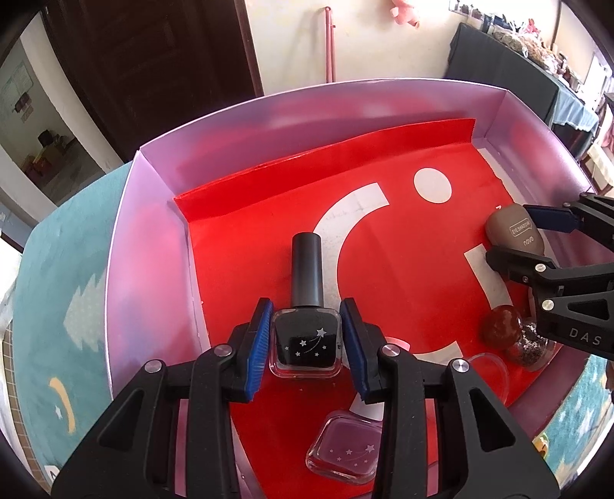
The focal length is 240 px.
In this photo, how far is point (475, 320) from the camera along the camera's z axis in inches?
4.45

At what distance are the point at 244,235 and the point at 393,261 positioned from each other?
0.095m

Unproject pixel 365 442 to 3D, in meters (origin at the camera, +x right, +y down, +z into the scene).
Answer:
(0.027, 0.087, 0.075)

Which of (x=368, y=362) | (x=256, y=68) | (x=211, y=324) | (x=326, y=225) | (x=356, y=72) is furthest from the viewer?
(x=356, y=72)

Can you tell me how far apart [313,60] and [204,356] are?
3.852 feet

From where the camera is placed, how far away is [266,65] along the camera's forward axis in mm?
824

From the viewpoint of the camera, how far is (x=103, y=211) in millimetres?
183

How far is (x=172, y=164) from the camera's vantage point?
4.88 inches

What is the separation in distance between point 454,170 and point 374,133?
3.04 inches

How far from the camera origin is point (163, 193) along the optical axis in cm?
12.9

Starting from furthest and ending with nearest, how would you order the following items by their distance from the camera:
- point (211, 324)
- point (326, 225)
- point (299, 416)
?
point (326, 225) → point (211, 324) → point (299, 416)

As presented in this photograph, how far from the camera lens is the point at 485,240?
134 millimetres

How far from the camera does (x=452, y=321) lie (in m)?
0.115

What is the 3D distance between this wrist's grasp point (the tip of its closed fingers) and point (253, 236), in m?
0.055

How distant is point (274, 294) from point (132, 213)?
9.0 cm

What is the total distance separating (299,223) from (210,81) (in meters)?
0.771

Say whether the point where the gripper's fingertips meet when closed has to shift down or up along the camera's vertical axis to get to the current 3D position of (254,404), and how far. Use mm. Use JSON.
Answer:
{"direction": "down", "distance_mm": 51}

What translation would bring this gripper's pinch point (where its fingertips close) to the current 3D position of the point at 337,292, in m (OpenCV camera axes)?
(0.019, -0.008, 0.000)

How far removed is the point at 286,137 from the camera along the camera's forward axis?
0.136 meters

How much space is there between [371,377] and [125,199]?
0.426 feet

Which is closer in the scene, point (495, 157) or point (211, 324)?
point (211, 324)

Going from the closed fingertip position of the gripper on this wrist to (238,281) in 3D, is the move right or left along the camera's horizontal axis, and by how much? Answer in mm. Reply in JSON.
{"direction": "left", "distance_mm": 39}

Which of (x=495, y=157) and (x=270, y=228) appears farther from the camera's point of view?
(x=495, y=157)

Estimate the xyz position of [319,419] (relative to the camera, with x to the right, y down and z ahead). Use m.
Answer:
(0.007, 0.091, 0.099)

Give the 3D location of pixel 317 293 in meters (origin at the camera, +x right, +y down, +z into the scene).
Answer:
(0.006, 0.024, 0.117)

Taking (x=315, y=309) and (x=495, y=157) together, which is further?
(x=495, y=157)

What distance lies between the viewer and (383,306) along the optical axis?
12.5cm
